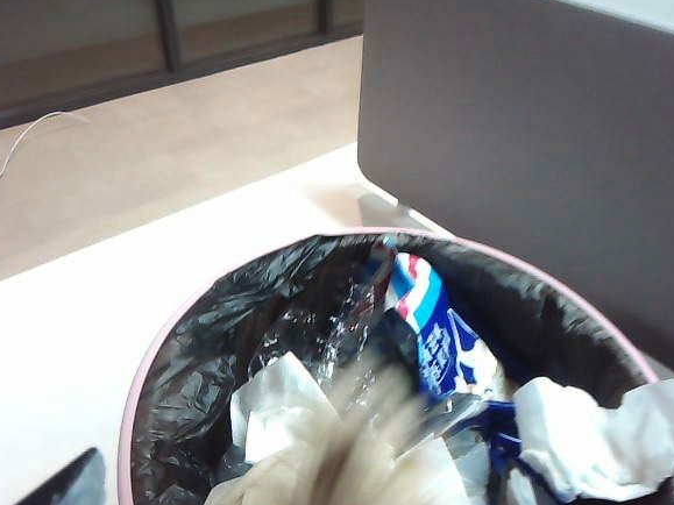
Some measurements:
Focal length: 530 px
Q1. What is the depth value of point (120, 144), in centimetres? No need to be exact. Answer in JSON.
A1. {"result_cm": 232}

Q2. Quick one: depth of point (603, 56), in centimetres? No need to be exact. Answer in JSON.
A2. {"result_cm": 47}

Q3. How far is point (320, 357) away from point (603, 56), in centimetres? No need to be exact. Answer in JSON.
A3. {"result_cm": 38}

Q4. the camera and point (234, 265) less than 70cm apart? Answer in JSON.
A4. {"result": true}

